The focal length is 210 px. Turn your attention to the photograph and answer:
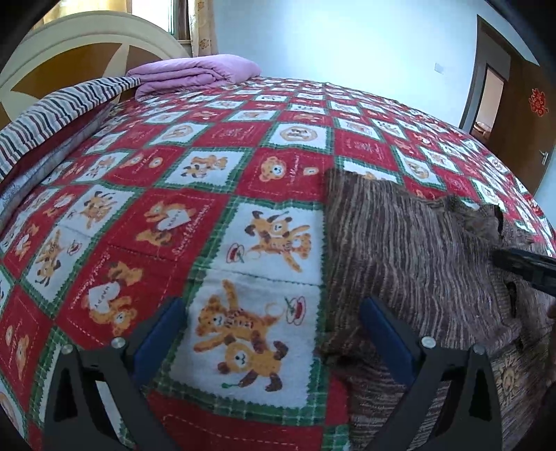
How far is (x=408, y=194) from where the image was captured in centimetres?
19.0

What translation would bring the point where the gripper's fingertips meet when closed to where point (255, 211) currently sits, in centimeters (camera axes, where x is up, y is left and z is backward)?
(5.6, 1.3, -4.6)

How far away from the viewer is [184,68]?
0.577m

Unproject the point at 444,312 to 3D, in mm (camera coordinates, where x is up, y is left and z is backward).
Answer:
(-51, -115, -100)

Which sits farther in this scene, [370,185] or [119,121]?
[119,121]

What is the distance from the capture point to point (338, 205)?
16.4 cm

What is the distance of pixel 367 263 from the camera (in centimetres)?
12.1

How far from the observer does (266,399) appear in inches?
3.24

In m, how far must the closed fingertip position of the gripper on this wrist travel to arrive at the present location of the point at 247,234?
0.048

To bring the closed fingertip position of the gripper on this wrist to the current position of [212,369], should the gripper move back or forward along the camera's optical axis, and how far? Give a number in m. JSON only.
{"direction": "back", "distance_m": 0.039}

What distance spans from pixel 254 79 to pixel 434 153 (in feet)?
2.835

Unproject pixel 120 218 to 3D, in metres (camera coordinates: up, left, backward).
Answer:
(0.017, 0.142, -0.163)

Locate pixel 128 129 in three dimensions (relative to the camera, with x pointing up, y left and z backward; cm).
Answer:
(23.2, 30.8, -34.0)

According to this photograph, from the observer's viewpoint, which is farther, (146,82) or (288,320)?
(146,82)

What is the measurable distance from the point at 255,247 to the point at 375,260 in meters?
0.082

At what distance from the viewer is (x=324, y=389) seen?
0.086 metres

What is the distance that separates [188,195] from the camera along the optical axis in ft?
0.622

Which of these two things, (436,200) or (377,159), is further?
(377,159)

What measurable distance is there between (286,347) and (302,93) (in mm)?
692

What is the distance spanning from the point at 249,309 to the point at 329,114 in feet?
1.433

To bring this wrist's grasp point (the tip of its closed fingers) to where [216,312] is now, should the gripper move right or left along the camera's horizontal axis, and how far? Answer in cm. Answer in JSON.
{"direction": "left", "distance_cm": 3.1}

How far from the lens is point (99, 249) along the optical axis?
136 millimetres

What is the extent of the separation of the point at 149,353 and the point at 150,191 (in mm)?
176

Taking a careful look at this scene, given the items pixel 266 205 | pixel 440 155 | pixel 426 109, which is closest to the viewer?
pixel 266 205

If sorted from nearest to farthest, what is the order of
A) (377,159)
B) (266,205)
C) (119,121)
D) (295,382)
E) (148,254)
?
(295,382), (148,254), (266,205), (377,159), (119,121)

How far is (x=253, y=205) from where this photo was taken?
0.181 meters

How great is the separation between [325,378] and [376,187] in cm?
16.9
